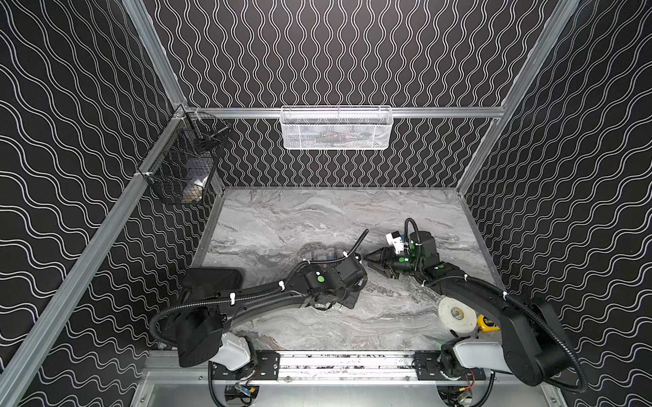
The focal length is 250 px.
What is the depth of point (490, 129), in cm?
101.2
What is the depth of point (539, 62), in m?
0.807
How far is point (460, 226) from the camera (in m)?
1.098
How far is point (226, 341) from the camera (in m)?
0.535
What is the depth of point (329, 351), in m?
0.794
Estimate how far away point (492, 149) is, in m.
1.053
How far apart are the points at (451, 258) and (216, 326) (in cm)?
88.5
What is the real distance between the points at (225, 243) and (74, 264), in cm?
51.3
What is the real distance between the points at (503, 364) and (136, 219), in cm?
97.1
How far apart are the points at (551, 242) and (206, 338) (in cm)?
92.9
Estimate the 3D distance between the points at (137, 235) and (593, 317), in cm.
122.6
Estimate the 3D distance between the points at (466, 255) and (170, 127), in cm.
119.1
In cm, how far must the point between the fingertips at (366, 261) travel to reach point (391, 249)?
11.0
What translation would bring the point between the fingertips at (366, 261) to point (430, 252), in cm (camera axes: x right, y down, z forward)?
15.2, -5.3, -15.2
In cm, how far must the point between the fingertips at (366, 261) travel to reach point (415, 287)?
23.3
